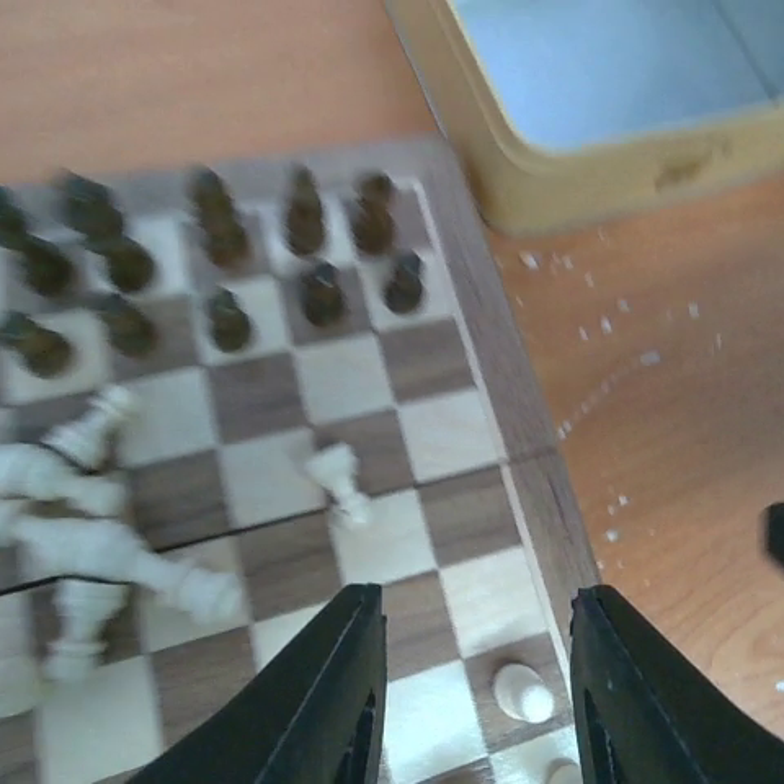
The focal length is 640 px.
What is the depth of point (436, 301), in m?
0.24
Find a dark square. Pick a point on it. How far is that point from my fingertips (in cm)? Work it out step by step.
Where the fingertips would meet: at (480, 627), depth ≈ 9.5 cm
Dark square: at (257, 399), depth ≈ 22.1 cm
Forward = object depth - fingertip depth = 22.1 - 9.5 = 12.6 cm
Right of the fingertips ≈ -7.6 cm
Down from the fingertips ≈ -3.3 cm
Total distance = √(forward² + right² + down²) = √(12.6² + (-7.6)² + (-3.3)²) = 15.1 cm
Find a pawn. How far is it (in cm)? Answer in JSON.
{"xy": [227, 322], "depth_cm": 20.8}
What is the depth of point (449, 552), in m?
0.22
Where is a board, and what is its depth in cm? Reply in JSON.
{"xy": [474, 546], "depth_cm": 21.8}
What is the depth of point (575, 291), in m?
0.29
